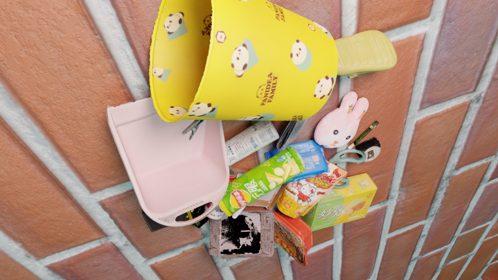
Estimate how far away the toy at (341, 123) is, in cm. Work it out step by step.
Opposite edges: (365, 98), (320, 145)
True span ≈ 16.6 cm
Span in pixels = √((365 - 320)² + (145 - 98)²) = 65 px
Focal length ≈ 360 px
Depth = focal length · true span / span in pixels = 360 · 16.6 / 65 = 91.9 cm
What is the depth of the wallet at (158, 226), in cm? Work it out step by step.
Opposite edges: (143, 216), (189, 218)
True span ≈ 12.4 cm
Span in pixels = √((189 - 143)² + (218 - 216)²) = 46 px
Depth = focal length · true span / span in pixels = 360 · 12.4 / 46 = 97.0 cm
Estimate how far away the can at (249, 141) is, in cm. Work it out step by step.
Opposite edges: (226, 153), (274, 126)
True span ≈ 12.8 cm
Span in pixels = √((274 - 226)² + (153 - 126)²) = 55 px
Depth = focal length · true span / span in pixels = 360 · 12.8 / 55 = 83.8 cm
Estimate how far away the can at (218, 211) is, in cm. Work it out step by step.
Opposite edges: (235, 170), (213, 219)
True span ≈ 13.8 cm
Span in pixels = √((235 - 213)² + (219 - 170)²) = 54 px
Depth = focal length · true span / span in pixels = 360 · 13.8 / 54 = 92.0 cm
